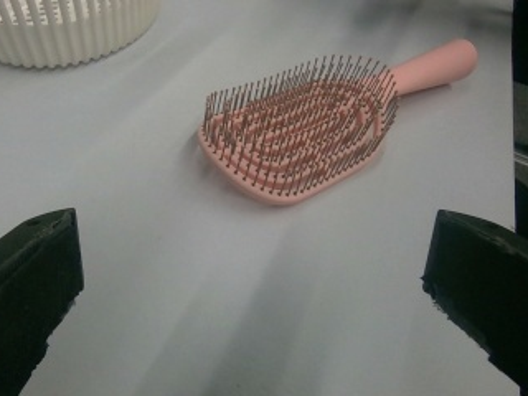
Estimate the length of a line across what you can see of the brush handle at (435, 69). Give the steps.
Physical size ≈ 2.4 cm
Edge pixels: (427, 51), (442, 83)
Size in pixels = √((442 − 427)² + (83 − 51)²) = 35 px
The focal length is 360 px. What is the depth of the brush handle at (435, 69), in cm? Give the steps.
Distance = focal length × physical size / size in pixels = 360 × 2.4 / 35 = 24.7 cm
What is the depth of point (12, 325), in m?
0.065
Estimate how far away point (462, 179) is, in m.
0.218
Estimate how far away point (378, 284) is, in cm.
16.9
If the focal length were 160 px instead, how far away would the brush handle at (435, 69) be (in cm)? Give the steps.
Distance = focal length × physical size / size in pixels = 160 × 2.4 / 35 = 11.0 cm
